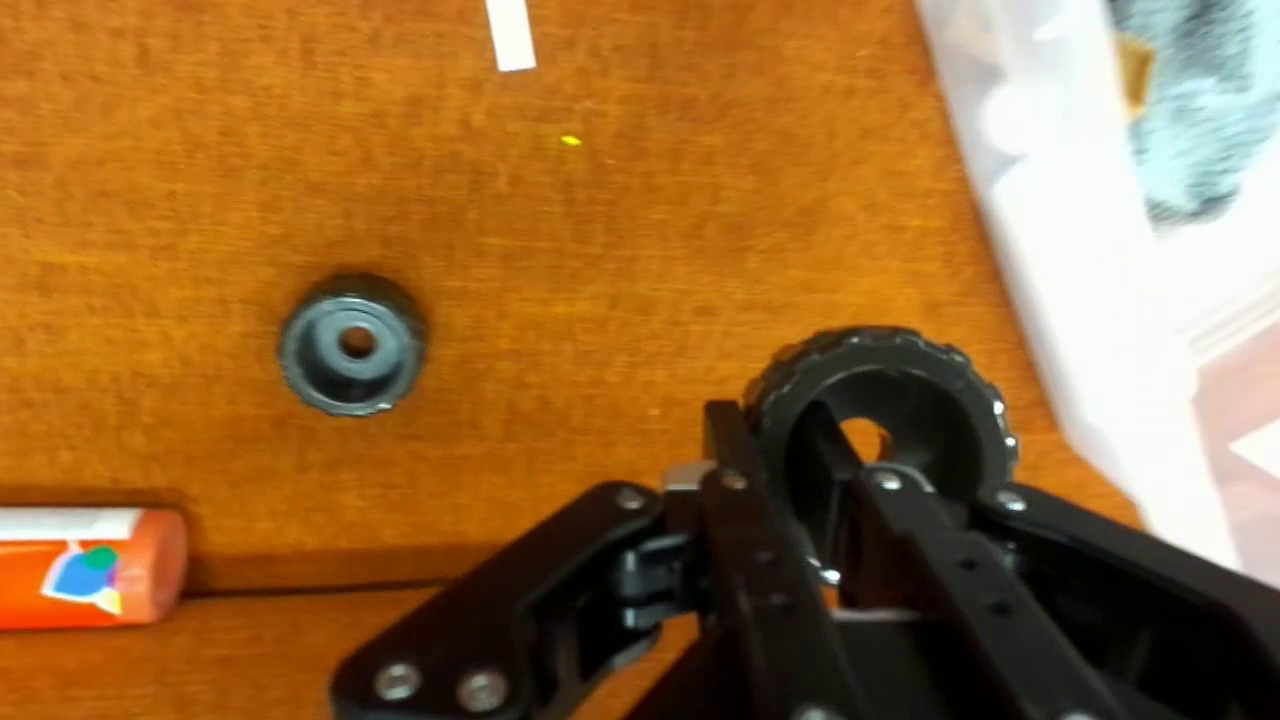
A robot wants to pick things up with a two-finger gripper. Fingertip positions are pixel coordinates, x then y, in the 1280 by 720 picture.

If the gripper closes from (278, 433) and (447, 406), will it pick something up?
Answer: No

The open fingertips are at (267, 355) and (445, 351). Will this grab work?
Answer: Yes

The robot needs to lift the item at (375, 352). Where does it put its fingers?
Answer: [[270, 295], [438, 389]]

